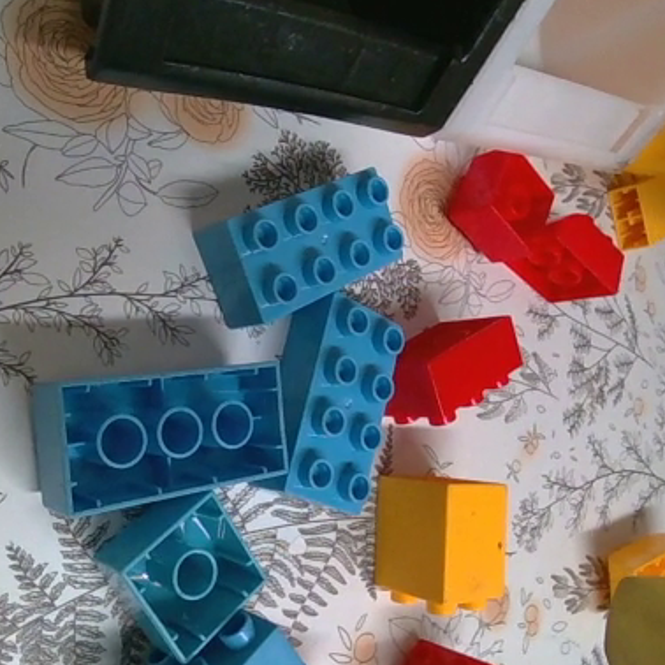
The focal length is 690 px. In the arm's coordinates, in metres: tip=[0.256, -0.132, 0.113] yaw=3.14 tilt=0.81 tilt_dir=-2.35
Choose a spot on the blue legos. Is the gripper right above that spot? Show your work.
Blue legos: pixel (157, 437)
Where the gripper would land: (35, 528)
Offset right in the picture ≈ 0.023 m
Offset up in the picture ≈ 0.023 m
Picture right, in the arm's axes = (cos(yaw), sin(yaw)) = (cos(3.14), sin(3.14)) = (-1.000, 0.002)
Picture up, in the arm's axes = (-sin(yaw), cos(yaw)) = (-0.002, -1.000)
Move = offset right × picture right + offset up × picture up = 0.023 × (-1.000, 0.002) + 0.023 × (-0.002, -1.000) = (-0.023, -0.023) m
Target = tip + move = (0.256, -0.132) + (-0.023, -0.023) = (0.233, -0.155) m
Distance to move = √((-0.023)² + (-0.023)²) = 0.033 m
Lined up (within 0.02 m)? 0.033 ≥ 0.02, so no
